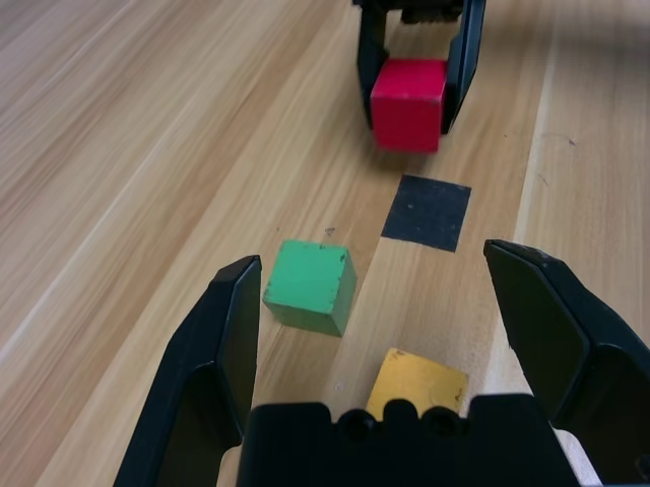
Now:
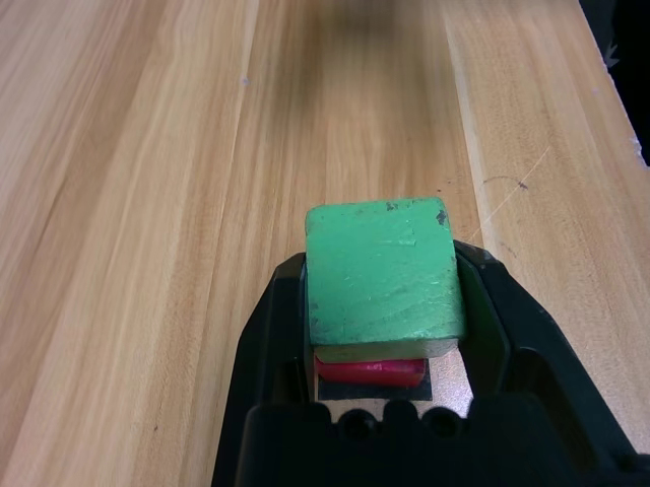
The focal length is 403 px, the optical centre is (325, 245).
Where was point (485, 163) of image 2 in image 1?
[547, 124]
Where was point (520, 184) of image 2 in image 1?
[570, 141]
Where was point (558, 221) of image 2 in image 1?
[590, 170]
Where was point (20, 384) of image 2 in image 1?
[207, 191]
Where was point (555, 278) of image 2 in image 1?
[572, 204]
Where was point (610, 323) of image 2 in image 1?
[606, 240]
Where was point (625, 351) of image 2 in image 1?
[610, 260]
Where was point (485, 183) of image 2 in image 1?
[543, 136]
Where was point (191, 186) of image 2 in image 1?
[333, 104]
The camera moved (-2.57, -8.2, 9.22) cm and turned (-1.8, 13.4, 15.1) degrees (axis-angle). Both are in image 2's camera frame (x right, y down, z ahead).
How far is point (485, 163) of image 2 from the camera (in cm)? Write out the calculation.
Match in image 1: (547, 124)
Lens distortion: small
With the camera's turn undone = (547, 124) rotated by (1.8, -13.4, -15.1) degrees = (403, 83)
Disparity in x = 403 − 485 = -82 px
Pixels from centre = 403 − 325 = 78 px
Depth = (focal length × move right − pixels from centre × move ahead) ÷ disparity = (403 × (-2.57) − 78 × 9.22) ÷ (-82) = (-1035.71 − 719.16) ÷ (-82) = -1754.87 ÷ (-82) = 21.4 cm
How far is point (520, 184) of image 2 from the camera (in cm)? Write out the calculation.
Match in image 1: (570, 141)
Lens distortion: small
With the camera's turn undone = (570, 141) rotated by (1.8, -13.4, -15.1) degrees = (425, 94)
Disparity in x = 425 − 520 = -95 px
Pixels from centre = 425 − 325 = 100 px
Depth = (focal length × move right − pixels from centre × move ahead) ÷ disparity = (403 × (-2.57) − 100 × 9.22) ÷ (-95) = (-1035.71 − 922) ÷ (-95) = -1957.71 ÷ (-95) = 20.6 cm
